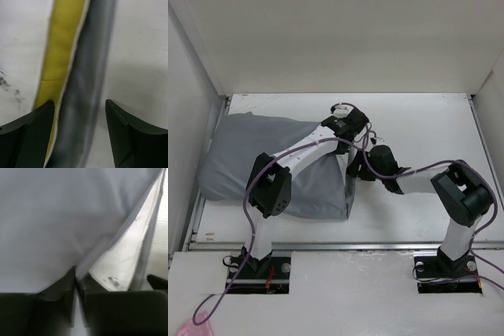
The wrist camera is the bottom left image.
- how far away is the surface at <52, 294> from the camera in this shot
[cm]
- 7.4cm
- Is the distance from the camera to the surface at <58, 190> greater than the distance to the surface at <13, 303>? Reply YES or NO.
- YES
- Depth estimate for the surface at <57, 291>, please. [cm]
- 7.9cm
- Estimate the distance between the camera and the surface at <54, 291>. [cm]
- 7.9cm
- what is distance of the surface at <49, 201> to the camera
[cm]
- 23.5cm
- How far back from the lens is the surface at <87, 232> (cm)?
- 24.0cm
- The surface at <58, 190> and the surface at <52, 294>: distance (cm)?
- 20.1cm
